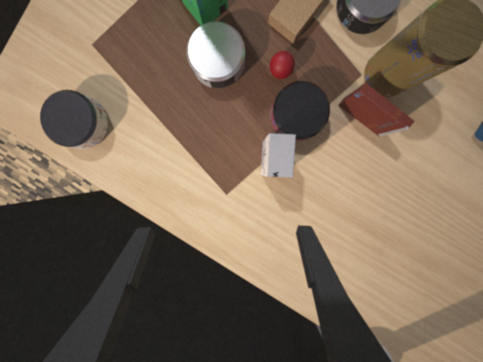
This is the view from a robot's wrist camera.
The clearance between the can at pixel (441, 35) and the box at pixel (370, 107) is 3.3 centimetres.
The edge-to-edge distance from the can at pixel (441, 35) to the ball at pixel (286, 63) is 11.5 centimetres.
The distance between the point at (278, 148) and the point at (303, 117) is 8.4 centimetres.
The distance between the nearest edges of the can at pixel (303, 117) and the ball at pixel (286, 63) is 1.4 centimetres.
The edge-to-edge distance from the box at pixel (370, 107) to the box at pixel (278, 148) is 10.8 centimetres.
